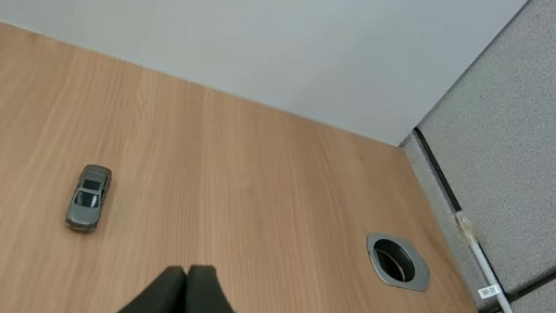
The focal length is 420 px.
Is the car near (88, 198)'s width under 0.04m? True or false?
True.
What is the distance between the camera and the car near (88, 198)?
Somewhere near 14in.
